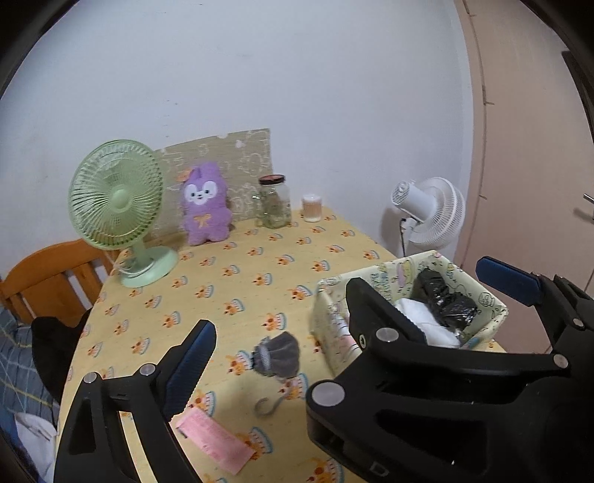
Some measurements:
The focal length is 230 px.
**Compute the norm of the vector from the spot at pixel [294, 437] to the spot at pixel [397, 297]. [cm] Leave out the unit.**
23.1

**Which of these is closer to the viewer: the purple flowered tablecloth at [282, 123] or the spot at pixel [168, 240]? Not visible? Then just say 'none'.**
none

